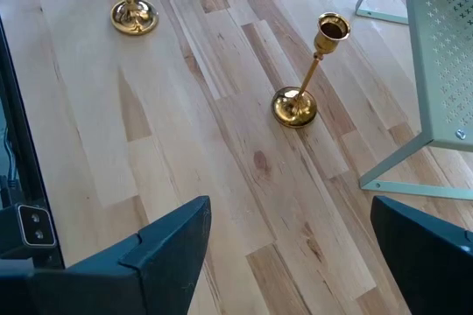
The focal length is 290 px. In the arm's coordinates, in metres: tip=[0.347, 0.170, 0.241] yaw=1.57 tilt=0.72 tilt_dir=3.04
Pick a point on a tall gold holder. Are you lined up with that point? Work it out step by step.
Tall gold holder: pixel (140, 23)
Where the gripper would land if lowered vertically: (260, 245)
Gap right in the image ≈ -0.183 m
Gap up in the image ≈ 0.313 m
Image right, in the arm's axes = (cos(yaw), sin(yaw)) = (cos(1.57), sin(1.57)) = (0.001, 1.000)
Image up, in the arm's axes = (-sin(yaw), cos(yaw)) = (-1.000, 0.001)
Move = gap right × image right + gap up × image up = -0.183 × (0.001, 1.000) + 0.313 × (-1.000, 0.001) = (-0.313, -0.183) m
Target = tip + move = (0.347, 0.170) + (-0.313, -0.183) = (0.034, -0.013) m
Distance to move = √((-0.313)² + (-0.183)²) = 0.363 m
Lined up (within 0.02 m)? 0.363 ≥ 0.02, so no
